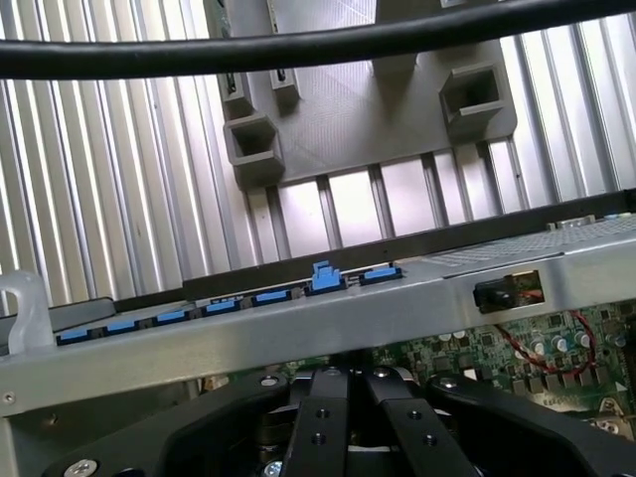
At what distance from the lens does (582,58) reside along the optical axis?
27.9cm

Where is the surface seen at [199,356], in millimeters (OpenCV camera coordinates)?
(-38, 36, 124)

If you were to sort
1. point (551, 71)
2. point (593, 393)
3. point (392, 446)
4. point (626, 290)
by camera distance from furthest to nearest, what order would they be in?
point (551, 71) > point (593, 393) > point (626, 290) > point (392, 446)

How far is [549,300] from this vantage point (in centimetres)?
11.5

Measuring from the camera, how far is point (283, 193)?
298 mm

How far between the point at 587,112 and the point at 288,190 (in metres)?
0.22

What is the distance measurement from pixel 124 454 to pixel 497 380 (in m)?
0.25

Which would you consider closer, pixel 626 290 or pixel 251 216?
pixel 626 290

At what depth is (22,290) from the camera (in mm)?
167

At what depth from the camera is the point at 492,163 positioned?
28.4cm

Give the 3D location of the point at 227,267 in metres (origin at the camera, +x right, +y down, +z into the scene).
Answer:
(-0.069, 0.019, 0.300)

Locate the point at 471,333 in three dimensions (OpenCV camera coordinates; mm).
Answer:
(104, 61, 262)

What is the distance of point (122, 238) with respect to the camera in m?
0.31

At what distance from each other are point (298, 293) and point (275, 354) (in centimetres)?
3.1

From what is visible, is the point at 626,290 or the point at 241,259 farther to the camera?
the point at 241,259

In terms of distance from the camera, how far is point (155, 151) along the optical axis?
31.0cm

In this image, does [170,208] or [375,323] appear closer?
[375,323]

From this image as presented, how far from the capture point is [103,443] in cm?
7.9

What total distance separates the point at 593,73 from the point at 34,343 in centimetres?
37.4

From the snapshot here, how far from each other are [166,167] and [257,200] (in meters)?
0.08

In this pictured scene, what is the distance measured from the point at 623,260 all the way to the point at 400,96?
20.9cm

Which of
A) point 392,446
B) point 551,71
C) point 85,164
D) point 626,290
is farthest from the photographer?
point 85,164

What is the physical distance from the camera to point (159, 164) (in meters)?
0.31
